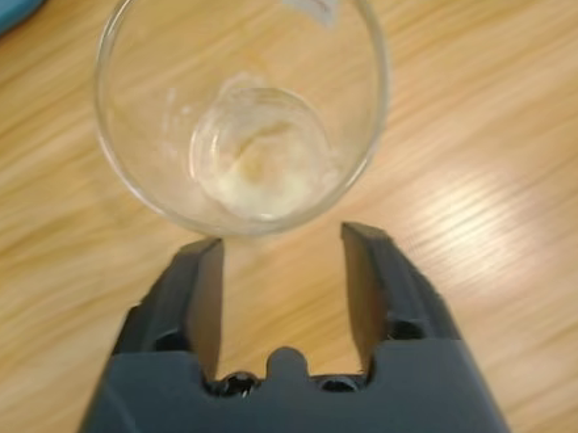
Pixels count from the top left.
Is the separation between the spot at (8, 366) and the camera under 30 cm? Yes
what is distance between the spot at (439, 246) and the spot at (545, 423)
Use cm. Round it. 9
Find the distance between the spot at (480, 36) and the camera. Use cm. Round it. 18
